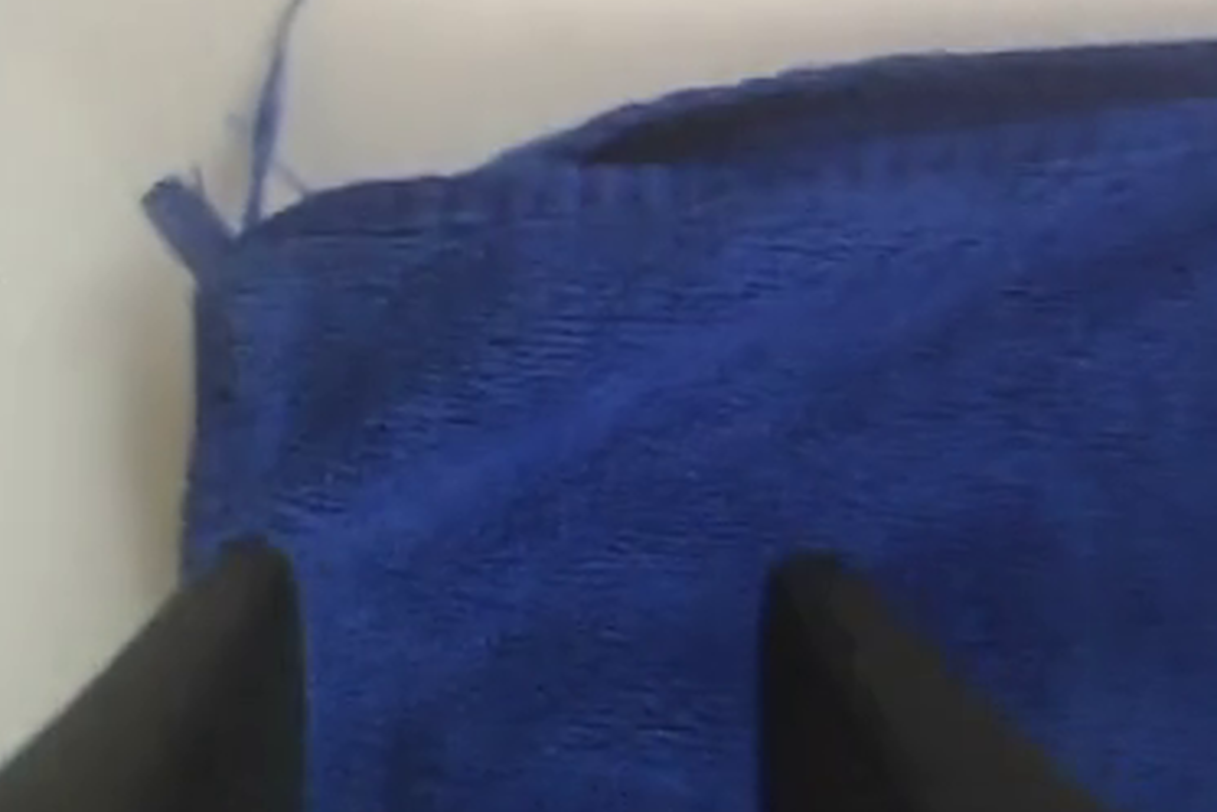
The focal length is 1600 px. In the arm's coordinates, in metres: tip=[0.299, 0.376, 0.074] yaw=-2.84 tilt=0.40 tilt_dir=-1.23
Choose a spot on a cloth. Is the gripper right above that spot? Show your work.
Cloth: pixel (1156, 360)
Spot straight below the gripper: (517, 568)
Gap right in the image ≈ 0.072 m
Gap up in the image ≈ 0.023 m
Image right, in the arm's axes = (cos(yaw), sin(yaw)) = (cos(-2.84), sin(-2.84)) = (-0.955, -0.297)
Image up, in the arm's axes = (-sin(yaw), cos(yaw)) = (0.297, -0.955)
Move = gap right × image right + gap up × image up = 0.072 × (-0.955, -0.297) + 0.023 × (0.297, -0.955) = (-0.062, -0.043) m
Target = tip + move = (0.299, 0.376) + (-0.062, -0.043) = (0.237, 0.333) m
Distance to move = √((-0.062)² + (-0.043)²) = 0.075 m
Lined up (within 0.02 m)? 0.075 ≥ 0.02, so no
